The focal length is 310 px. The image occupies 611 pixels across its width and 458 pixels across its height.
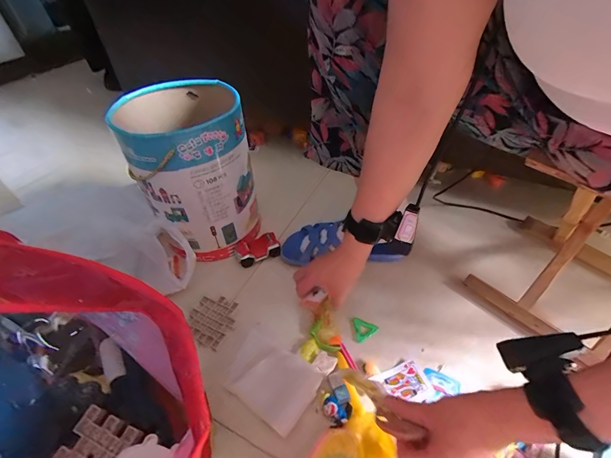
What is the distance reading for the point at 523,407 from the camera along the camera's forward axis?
10.88 inches

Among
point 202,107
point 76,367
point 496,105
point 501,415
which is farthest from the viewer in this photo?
point 202,107

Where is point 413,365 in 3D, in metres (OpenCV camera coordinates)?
(0.172, 0.218, 0.492)

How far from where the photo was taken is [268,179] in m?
0.896

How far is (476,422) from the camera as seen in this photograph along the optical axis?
0.296 meters

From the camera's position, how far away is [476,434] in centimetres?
29.2

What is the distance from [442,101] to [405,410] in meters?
0.342

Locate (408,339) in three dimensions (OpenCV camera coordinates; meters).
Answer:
(0.177, 0.191, 0.532)

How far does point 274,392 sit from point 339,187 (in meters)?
0.521

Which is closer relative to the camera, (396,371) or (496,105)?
(496,105)

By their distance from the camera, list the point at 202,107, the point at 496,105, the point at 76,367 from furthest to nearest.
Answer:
the point at 202,107 → the point at 76,367 → the point at 496,105

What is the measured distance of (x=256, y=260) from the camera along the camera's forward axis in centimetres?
63.4

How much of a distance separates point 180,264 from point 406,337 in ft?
1.564

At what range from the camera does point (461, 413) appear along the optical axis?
1.020 feet

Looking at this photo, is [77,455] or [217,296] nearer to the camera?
[77,455]

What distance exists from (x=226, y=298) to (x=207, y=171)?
0.235 m

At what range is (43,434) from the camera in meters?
0.386

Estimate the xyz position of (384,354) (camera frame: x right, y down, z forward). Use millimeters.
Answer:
(130, 207, 509)

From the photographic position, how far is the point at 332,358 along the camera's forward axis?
49.0cm

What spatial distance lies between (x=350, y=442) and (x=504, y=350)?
22.1 centimetres

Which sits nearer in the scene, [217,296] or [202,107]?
[217,296]

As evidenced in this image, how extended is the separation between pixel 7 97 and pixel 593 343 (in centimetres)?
211.9

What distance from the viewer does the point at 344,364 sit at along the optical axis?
484 millimetres
